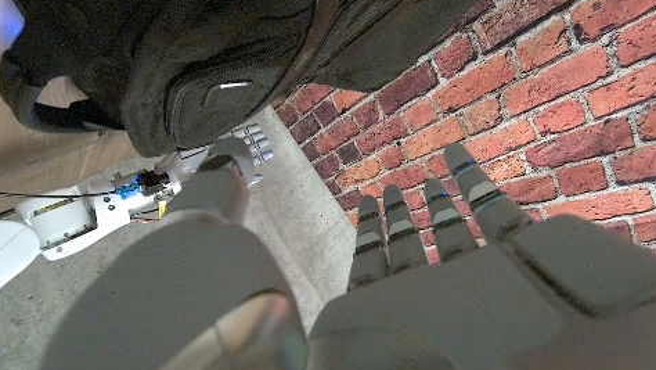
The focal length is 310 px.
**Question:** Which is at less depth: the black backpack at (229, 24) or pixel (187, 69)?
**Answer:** the black backpack at (229, 24)

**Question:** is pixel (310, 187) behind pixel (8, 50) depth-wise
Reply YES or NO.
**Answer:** YES

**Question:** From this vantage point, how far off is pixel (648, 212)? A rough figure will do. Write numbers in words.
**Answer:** five hundred twenty-nine millimetres

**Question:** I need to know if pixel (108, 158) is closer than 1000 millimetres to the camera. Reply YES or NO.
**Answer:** YES

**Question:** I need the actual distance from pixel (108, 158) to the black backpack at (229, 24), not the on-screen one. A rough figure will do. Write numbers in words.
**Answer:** seven hundred eighty-five millimetres

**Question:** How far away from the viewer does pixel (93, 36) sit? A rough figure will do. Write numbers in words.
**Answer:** two hundred seven millimetres

